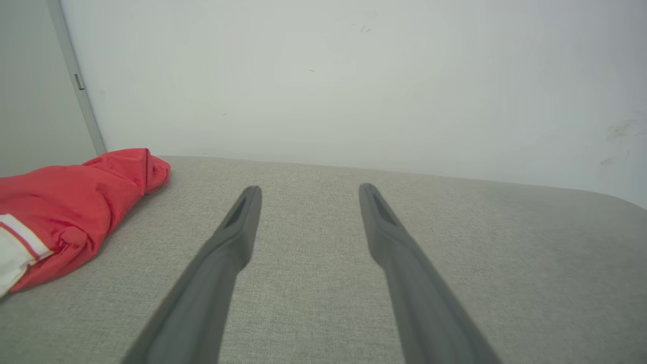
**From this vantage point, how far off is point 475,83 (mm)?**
~572 mm

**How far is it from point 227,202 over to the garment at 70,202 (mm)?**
~164 mm

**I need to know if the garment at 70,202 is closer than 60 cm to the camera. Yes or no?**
yes

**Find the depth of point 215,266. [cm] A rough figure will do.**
~7 cm

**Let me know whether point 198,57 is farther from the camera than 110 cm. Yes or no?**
no

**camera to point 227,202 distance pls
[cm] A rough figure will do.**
~34 cm

